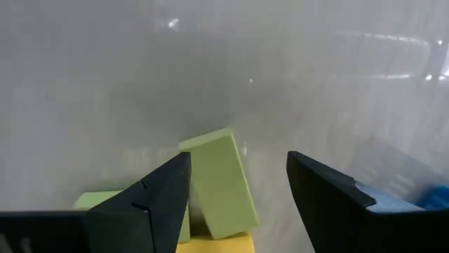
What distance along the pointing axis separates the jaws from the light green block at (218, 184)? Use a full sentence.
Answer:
In the pointing direction, the distance still to close between the jaws and the light green block at (218, 184) is 16 mm.
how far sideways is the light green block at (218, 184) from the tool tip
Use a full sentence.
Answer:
Lining my fingers up with the light green block at (218, 184) takes a sideways move of 13 mm to the left.
